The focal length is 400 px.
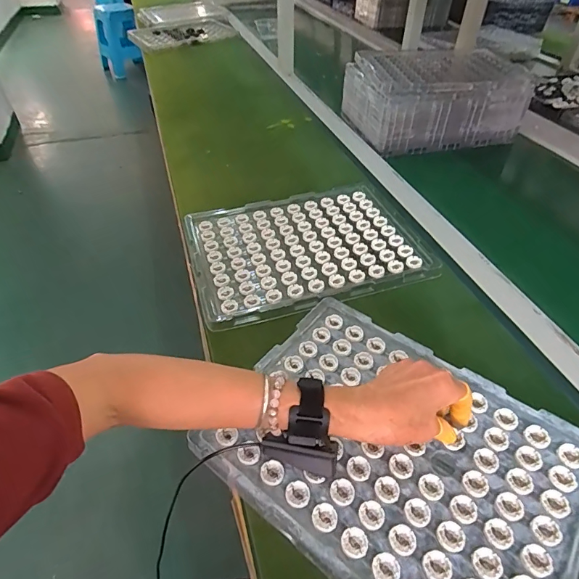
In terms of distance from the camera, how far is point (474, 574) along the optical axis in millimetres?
332

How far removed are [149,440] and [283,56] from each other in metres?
1.217

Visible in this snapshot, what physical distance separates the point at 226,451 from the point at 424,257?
401mm

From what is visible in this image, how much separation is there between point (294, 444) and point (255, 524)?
85mm

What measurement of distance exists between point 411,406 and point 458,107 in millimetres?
756

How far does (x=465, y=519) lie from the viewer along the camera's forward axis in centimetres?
36.1

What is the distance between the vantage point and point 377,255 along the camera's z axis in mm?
624

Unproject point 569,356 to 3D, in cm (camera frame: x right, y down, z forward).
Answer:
(34.6, 8.3, 50.1)

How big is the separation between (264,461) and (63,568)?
0.875 m

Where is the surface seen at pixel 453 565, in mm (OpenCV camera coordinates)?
(136, 229, 336)

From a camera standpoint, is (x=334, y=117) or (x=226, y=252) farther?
(x=334, y=117)

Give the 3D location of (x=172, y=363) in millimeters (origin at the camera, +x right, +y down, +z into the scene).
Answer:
(-106, 66, 365)

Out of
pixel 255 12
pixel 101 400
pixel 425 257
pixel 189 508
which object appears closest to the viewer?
pixel 101 400

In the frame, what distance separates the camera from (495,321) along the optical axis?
21.29 inches

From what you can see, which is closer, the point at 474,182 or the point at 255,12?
the point at 474,182

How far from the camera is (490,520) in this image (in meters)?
0.359

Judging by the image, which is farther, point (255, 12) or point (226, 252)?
point (255, 12)

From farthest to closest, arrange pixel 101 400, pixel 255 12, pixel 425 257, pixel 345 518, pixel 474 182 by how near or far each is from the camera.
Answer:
1. pixel 255 12
2. pixel 474 182
3. pixel 425 257
4. pixel 345 518
5. pixel 101 400

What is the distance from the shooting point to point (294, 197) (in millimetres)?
732

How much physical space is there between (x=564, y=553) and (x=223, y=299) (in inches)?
17.49

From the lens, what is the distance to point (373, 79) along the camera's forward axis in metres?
0.886

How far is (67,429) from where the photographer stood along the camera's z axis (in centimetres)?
28.1

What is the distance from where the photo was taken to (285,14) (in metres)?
1.205
